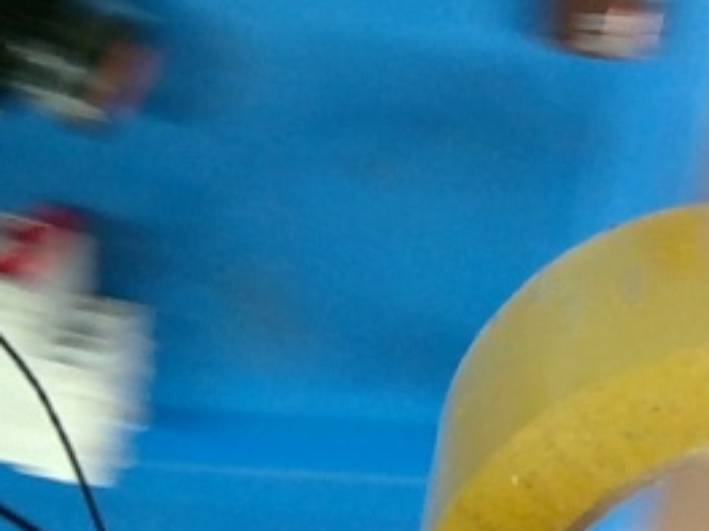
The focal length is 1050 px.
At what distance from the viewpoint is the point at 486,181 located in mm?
303

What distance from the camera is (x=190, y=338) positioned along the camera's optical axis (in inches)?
13.54

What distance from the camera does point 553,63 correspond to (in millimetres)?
281

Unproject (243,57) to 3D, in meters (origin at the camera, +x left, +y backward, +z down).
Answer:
(0.029, -0.292, -0.057)

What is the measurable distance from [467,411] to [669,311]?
1.24 inches

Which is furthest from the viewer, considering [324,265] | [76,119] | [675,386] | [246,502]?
[246,502]

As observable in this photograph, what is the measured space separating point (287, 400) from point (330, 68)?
0.117 metres

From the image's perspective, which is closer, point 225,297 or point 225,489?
point 225,297

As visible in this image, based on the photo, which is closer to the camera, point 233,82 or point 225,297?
point 233,82

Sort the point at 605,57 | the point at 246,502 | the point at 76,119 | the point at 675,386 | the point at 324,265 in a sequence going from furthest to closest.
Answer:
1. the point at 246,502
2. the point at 324,265
3. the point at 76,119
4. the point at 605,57
5. the point at 675,386

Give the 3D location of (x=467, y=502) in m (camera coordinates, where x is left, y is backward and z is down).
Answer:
(-0.013, -0.122, 0.028)

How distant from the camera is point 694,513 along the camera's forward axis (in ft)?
1.184

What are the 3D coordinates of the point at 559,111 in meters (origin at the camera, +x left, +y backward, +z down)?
(-0.058, -0.288, -0.043)

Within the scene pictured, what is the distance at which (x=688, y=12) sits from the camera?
0.246 metres

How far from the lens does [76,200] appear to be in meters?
0.322

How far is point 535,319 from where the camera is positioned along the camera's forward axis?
138mm

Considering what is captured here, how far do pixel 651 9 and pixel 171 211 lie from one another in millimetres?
152

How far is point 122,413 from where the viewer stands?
350 mm

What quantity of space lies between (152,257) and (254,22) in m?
0.083

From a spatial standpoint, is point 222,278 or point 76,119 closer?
point 76,119

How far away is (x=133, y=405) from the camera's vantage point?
35.6 cm

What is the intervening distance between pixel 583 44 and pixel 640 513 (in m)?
0.180

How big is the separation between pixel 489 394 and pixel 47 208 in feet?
0.726
